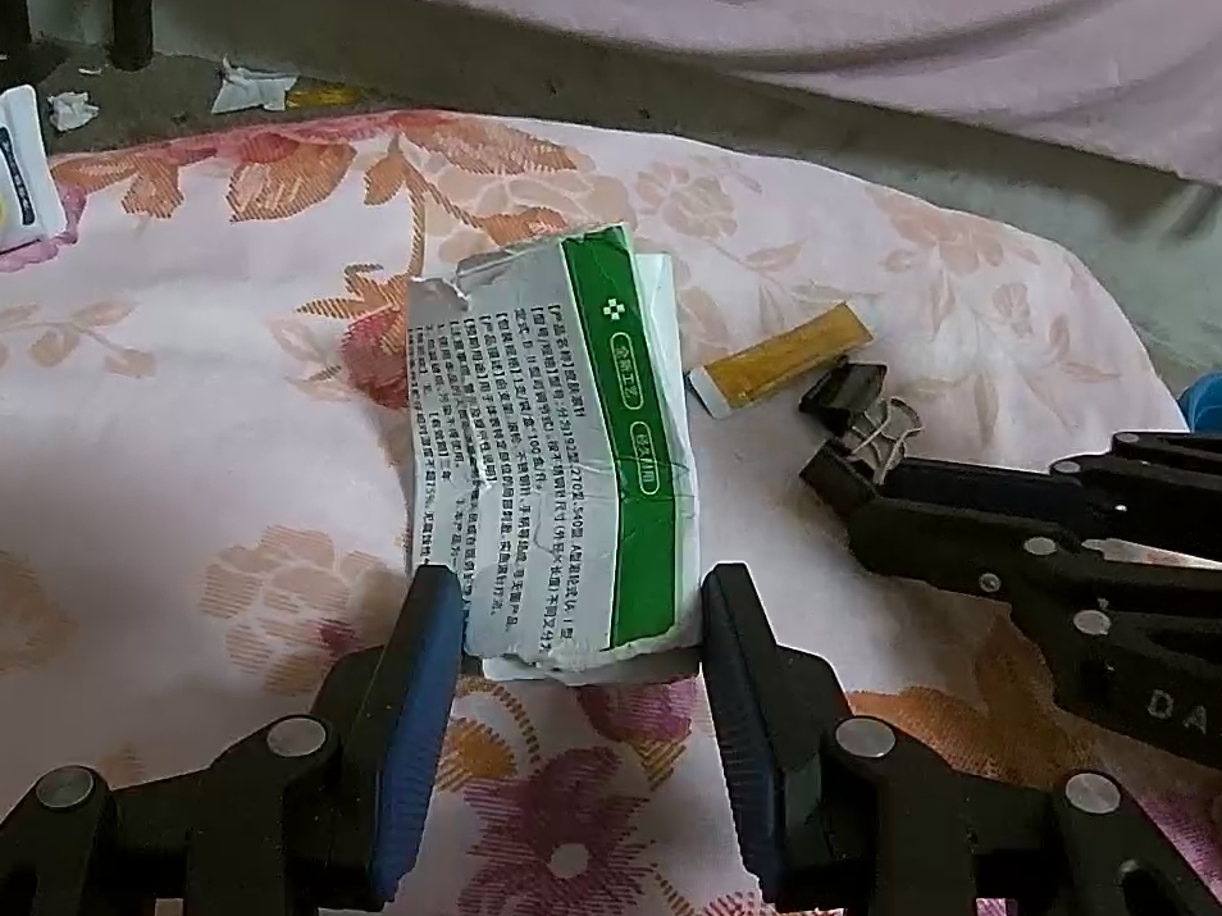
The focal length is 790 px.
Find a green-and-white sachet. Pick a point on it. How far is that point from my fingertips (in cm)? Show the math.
Where the fingertips would meet: pixel (571, 592), depth ≈ 13.1 cm
Green-and-white sachet: pixel (555, 449), depth ≈ 13.0 cm
Forward = object depth - fingertip depth = 13.0 - 13.1 = -0.1 cm
Right of the fingertips ≈ -0.3 cm
Down from the fingertips ≈ -2.5 cm
Straight-line distance = √(forward² + right² + down²) = √((-0.1)² + (-0.3)² + (-2.5)²) = 2.5 cm
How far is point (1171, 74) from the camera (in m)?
0.79
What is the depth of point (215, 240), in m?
0.18
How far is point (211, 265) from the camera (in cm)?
17.7
